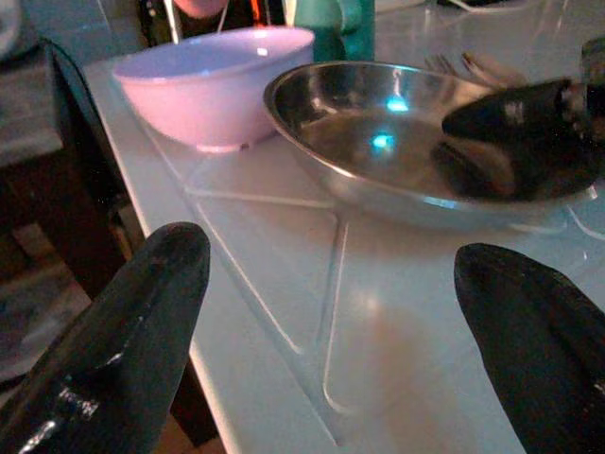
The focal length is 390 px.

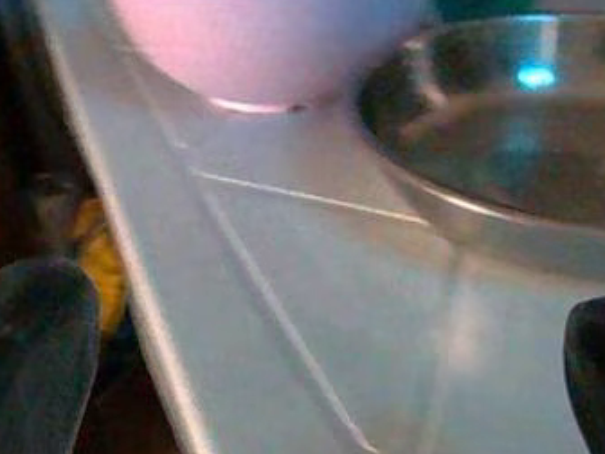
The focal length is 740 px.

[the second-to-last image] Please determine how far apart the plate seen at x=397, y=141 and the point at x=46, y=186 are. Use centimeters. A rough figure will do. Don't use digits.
Thirty-five centimetres.
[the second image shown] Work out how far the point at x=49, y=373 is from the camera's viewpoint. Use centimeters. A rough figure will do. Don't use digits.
Eight centimetres.
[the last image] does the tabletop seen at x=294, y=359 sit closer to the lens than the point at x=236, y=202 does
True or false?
True.
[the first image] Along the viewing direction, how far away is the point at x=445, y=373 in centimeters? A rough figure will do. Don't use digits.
Twelve centimetres.
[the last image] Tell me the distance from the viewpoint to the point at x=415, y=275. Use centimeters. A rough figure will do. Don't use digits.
Twenty-one centimetres.
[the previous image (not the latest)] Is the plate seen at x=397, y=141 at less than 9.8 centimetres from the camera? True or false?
False.
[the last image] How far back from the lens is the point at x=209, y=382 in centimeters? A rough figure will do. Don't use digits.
Seventeen centimetres.
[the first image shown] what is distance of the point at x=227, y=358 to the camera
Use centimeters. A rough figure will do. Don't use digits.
Fourteen centimetres.
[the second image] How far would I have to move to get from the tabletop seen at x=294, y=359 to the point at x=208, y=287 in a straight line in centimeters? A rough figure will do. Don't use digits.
Four centimetres.
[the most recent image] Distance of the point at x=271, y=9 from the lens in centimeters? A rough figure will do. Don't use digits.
Twenty-five centimetres.
